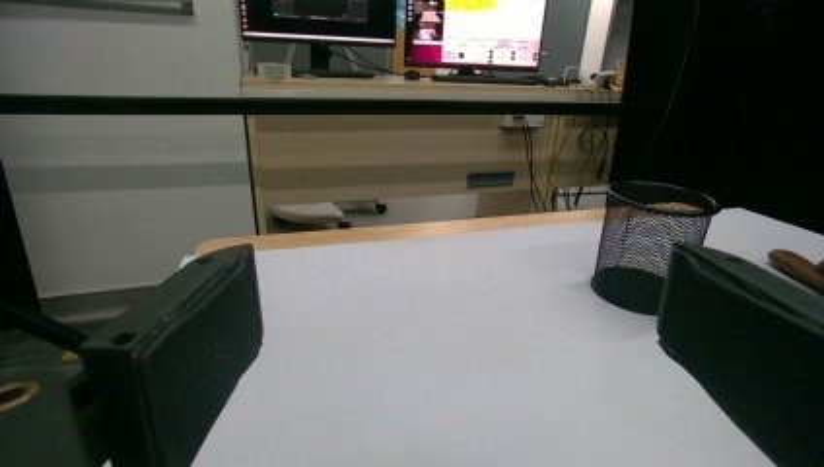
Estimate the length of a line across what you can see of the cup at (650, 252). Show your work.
Physical size ≈ 12.6 cm
Endpoints: (636, 312), (667, 185)
Size in the image = √((667 − 636)² + (312 − 185)²) = 131 px
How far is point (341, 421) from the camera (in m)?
0.248
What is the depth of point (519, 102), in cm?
128.1
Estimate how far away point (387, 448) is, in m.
0.232
